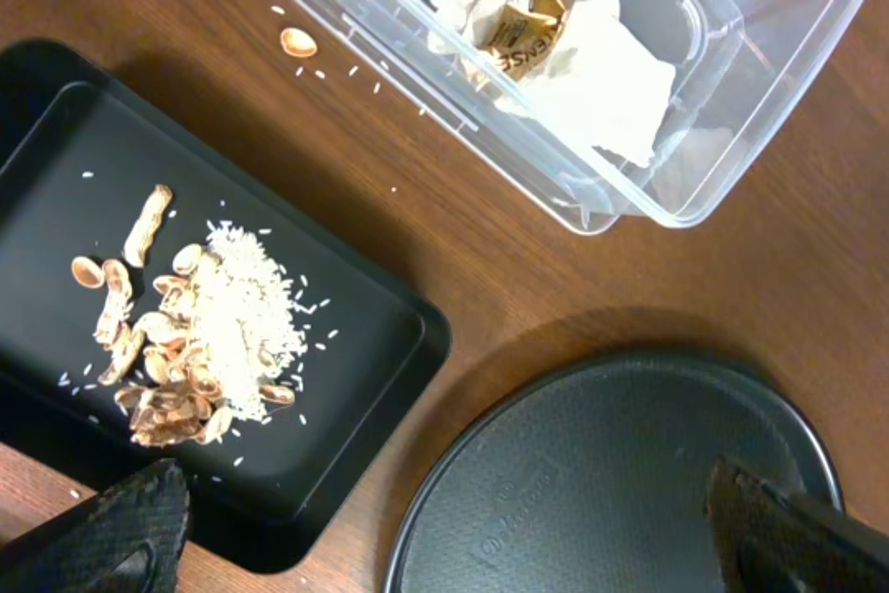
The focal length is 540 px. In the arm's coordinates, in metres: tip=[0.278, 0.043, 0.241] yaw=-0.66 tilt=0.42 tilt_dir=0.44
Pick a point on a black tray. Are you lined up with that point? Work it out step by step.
Black tray: pixel (10, 312)
Where the gripper would land: (372, 316)
Gap right in the image ≈ -0.204 m
Gap up in the image ≈ 0.005 m
Image right, in the arm's axes = (cos(yaw), sin(yaw)) = (cos(-0.66), sin(-0.66)) = (0.790, -0.613)
Image up, in the arm's axes = (-sin(yaw), cos(yaw)) = (0.613, 0.790)
Move = gap right × image right + gap up × image up = -0.204 × (0.790, -0.613) + 0.005 × (0.613, 0.790) = (-0.158, 0.129) m
Goal = tip + move = (0.278, 0.043) + (-0.158, 0.129) = (0.120, 0.172) m
Length of the move = √((-0.158)² + 0.129²) = 0.204 m
Lined up (within 0.02 m)? 0.204 ≥ 0.02, so no
